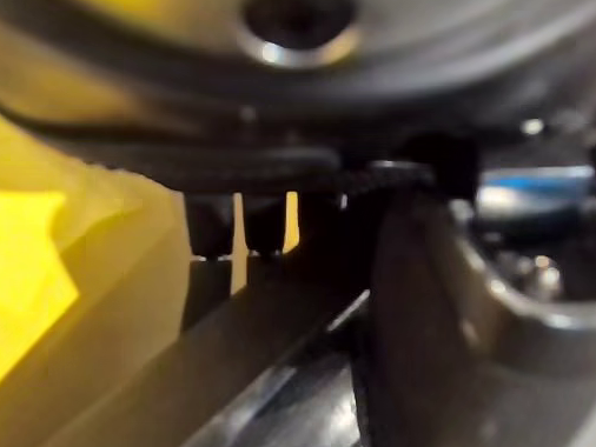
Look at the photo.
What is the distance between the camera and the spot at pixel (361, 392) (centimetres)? About 6.8 centimetres from the camera.
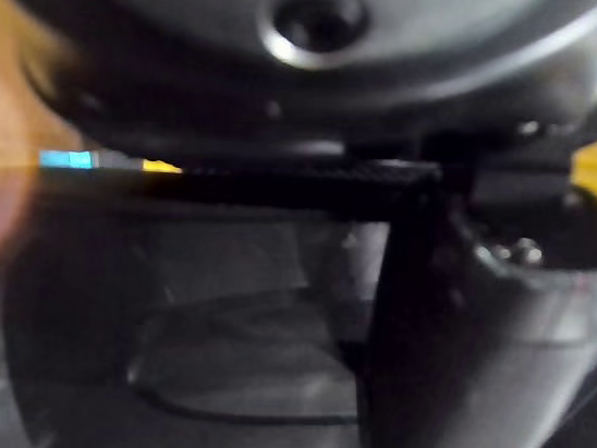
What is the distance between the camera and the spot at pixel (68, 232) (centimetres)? About 8.2 centimetres from the camera.
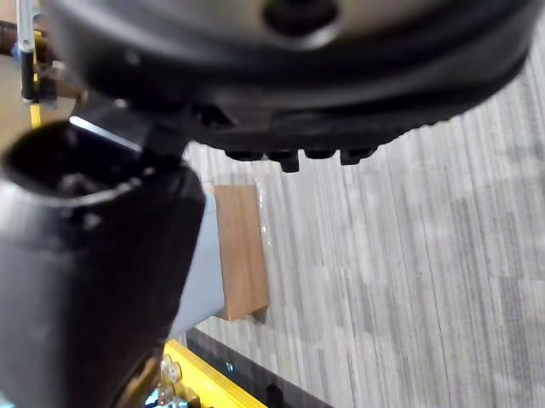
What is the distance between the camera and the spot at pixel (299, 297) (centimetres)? About 108.0 centimetres from the camera.
